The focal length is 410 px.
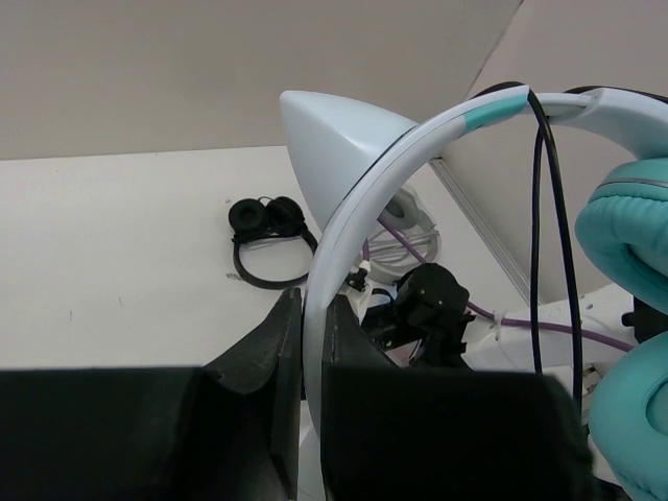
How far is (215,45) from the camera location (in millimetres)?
651

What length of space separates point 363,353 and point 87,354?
1.895ft

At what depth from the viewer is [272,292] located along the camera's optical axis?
2.232ft

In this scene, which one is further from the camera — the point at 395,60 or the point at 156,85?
the point at 395,60

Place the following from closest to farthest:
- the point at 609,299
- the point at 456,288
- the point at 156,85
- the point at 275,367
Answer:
the point at 275,367 < the point at 609,299 < the point at 456,288 < the point at 156,85

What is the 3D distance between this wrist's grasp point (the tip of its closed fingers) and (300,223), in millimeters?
586

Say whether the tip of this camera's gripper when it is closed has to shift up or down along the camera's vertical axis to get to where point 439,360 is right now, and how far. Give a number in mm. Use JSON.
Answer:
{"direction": "down", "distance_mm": 105}

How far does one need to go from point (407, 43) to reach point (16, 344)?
81.0 cm

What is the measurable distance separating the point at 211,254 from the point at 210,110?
273 mm

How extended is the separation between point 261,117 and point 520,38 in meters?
0.557

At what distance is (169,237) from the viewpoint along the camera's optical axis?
686 millimetres

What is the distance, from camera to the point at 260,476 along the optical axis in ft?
0.208

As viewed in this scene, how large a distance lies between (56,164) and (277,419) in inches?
32.24

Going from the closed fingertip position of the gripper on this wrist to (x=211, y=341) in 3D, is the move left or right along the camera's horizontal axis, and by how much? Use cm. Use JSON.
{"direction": "left", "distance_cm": 17.4}

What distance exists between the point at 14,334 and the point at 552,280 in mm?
939

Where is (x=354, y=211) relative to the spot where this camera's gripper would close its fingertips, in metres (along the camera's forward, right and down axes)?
(-0.025, 0.012, -0.030)

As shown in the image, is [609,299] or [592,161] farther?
[592,161]

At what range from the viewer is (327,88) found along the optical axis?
31.97 inches

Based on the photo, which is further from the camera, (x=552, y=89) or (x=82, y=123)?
(x=552, y=89)

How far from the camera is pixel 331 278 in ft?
0.413

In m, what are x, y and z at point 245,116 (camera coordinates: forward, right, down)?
(0.797, -0.172, -0.269)

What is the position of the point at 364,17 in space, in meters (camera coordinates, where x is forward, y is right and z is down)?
(0.709, 0.054, -0.413)

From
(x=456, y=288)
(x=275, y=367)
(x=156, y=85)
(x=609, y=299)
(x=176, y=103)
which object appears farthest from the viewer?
(x=176, y=103)

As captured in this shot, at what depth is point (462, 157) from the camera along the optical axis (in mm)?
1048

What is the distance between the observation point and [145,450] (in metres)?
0.030

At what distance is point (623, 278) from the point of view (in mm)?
175

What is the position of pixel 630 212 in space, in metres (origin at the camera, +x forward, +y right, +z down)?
(0.148, 0.109, -0.015)
